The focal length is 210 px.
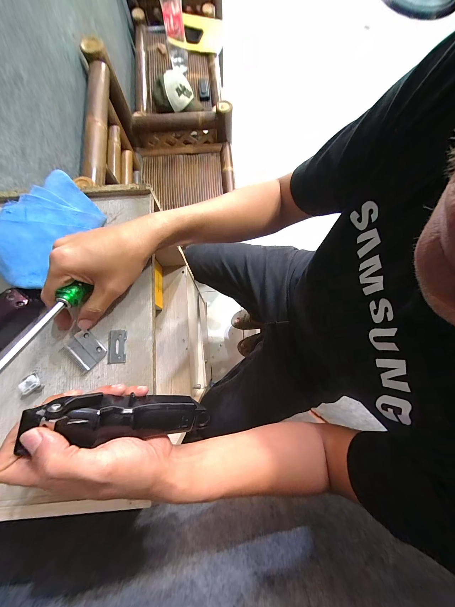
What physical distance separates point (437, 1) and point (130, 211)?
2.732 m

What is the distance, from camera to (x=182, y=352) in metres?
0.539

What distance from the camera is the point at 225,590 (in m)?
0.265

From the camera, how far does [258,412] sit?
59.4 cm

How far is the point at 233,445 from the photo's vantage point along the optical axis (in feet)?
0.891

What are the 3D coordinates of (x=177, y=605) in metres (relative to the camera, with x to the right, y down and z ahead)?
(-0.059, 0.359, 0.252)

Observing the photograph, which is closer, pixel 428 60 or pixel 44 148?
pixel 428 60

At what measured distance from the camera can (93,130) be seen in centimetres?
63.6

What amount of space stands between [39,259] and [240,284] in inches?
18.85

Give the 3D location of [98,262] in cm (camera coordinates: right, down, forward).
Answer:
(-13.3, -4.3, 21.9)

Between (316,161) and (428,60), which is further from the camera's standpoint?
(316,161)

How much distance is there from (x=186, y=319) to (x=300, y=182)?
1.299 ft

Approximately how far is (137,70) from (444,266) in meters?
1.541

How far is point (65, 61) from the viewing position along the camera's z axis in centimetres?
61.4

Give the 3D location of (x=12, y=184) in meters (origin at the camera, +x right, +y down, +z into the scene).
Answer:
(-0.451, -0.249, 0.446)

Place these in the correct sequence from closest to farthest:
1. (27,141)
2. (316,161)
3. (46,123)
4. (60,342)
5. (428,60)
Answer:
(428,60) < (60,342) < (316,161) < (27,141) < (46,123)

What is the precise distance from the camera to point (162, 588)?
0.884 feet

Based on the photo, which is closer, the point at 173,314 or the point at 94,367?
the point at 94,367

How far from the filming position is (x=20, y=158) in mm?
468

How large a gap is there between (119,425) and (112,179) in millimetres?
787

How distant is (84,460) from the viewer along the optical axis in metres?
0.164

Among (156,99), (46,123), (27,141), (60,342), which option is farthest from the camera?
(156,99)

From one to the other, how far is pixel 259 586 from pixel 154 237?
44.8 centimetres
